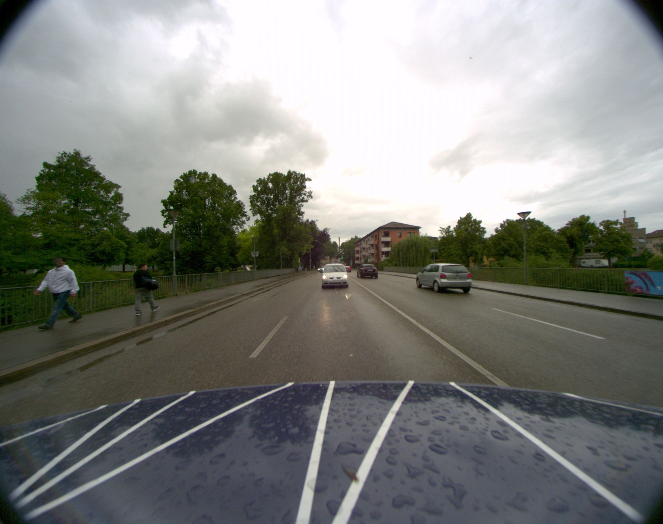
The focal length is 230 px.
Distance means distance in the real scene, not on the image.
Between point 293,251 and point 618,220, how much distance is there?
80370mm

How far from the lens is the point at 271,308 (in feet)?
29.0

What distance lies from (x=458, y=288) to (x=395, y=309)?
12.7 feet

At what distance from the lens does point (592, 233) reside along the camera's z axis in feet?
200

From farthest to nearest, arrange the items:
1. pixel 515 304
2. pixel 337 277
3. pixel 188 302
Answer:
1. pixel 337 277
2. pixel 188 302
3. pixel 515 304

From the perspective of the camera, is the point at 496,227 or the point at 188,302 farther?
the point at 496,227

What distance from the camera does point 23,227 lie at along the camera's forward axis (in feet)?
126

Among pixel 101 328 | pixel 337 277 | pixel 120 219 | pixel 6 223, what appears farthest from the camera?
pixel 120 219

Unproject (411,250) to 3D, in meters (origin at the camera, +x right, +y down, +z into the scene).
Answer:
(16.60, -2.28, 48.42)

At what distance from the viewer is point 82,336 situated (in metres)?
5.54

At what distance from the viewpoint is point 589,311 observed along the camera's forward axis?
7356 millimetres

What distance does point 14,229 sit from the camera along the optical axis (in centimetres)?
3626

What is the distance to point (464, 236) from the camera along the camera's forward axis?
52.8 metres

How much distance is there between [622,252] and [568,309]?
3132 inches

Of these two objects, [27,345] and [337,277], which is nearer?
[27,345]

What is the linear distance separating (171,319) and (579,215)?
84.5 metres

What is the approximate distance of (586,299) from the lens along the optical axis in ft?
29.6

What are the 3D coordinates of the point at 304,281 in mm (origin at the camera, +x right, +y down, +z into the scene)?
(-2516, 1847, 21430)

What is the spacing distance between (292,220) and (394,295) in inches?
1451

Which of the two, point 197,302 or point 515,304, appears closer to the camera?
point 515,304

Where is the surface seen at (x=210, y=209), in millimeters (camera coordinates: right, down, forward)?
(-22347, -9621, 43084)

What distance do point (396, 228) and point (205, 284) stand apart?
188 ft

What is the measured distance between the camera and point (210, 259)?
4204 cm
